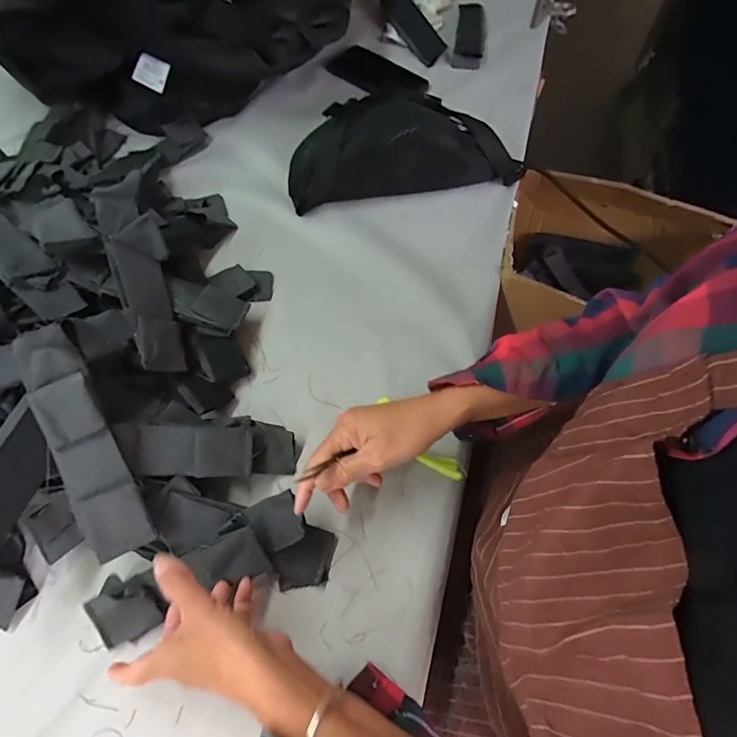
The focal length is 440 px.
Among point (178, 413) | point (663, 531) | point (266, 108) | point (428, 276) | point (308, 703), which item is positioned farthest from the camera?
point (266, 108)

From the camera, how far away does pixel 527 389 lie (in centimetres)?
35.5

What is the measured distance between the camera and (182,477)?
388 millimetres

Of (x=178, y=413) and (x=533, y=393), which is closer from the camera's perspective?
(x=533, y=393)

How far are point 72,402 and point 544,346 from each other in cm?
38.9

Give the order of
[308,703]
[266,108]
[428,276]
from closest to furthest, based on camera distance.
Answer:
1. [308,703]
2. [428,276]
3. [266,108]

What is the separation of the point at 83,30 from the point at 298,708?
79.9cm

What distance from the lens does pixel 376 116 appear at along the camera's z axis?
0.557m

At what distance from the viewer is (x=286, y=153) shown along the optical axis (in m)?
0.614

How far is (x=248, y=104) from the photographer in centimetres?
66.1

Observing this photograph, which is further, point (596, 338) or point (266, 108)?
point (266, 108)

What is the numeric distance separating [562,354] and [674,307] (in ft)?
0.384

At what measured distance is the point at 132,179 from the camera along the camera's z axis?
49.5 cm

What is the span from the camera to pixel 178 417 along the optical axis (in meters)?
0.425

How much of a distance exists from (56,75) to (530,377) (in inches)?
30.76

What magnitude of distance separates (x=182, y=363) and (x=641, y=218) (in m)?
0.941

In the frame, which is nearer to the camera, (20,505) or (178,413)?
(20,505)

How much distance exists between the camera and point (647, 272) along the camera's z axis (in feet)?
3.385

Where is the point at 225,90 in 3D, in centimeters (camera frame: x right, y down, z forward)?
(-20.1, -38.9, 61.6)

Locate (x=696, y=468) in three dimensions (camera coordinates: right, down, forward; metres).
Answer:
(0.149, 0.045, 0.200)

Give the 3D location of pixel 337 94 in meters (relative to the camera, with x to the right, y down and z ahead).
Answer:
(-0.048, -0.426, 0.683)

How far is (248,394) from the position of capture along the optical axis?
1.571ft

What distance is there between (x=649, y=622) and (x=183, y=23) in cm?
72.1
